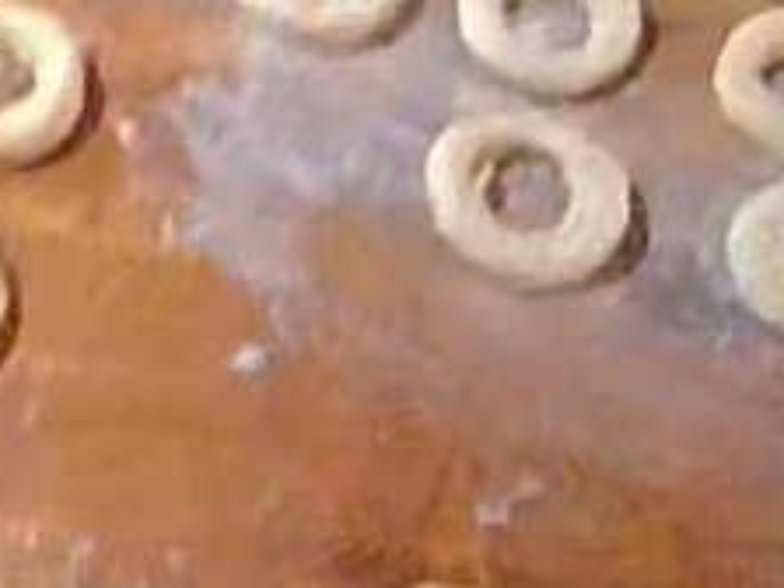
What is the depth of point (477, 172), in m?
0.744
